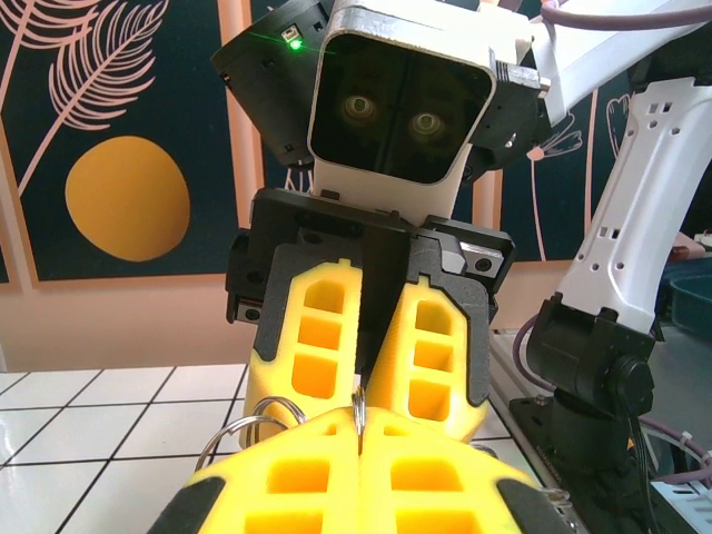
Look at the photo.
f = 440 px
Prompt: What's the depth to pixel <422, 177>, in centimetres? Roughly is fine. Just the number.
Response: 13

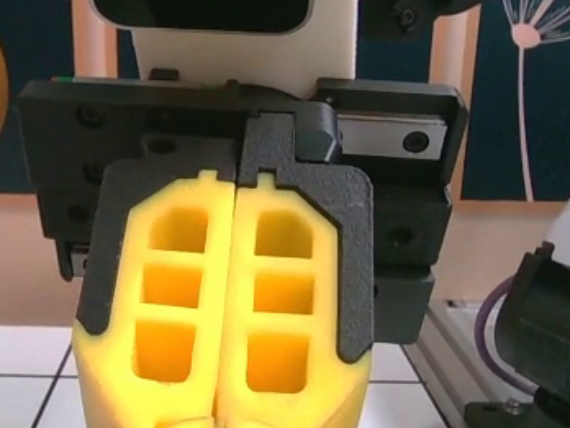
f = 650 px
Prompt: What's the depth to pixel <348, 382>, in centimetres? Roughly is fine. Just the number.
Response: 11

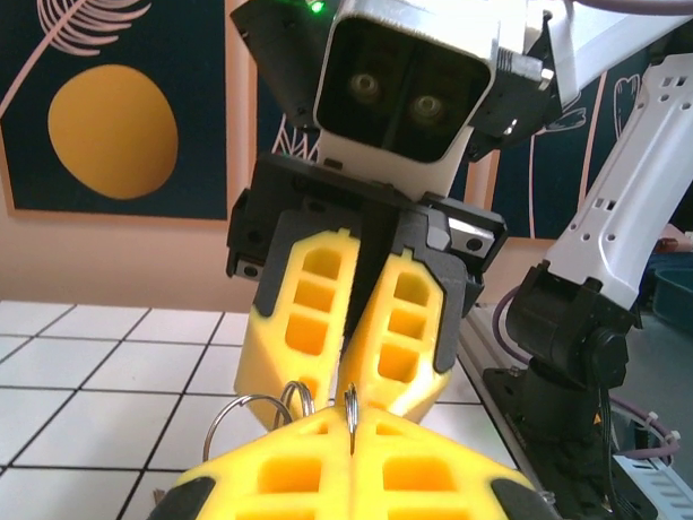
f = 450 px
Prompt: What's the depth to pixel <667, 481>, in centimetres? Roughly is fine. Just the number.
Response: 36

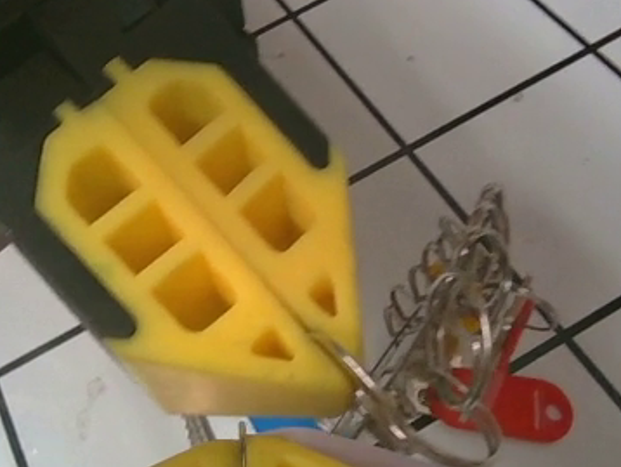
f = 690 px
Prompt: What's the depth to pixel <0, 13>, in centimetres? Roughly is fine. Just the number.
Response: 12

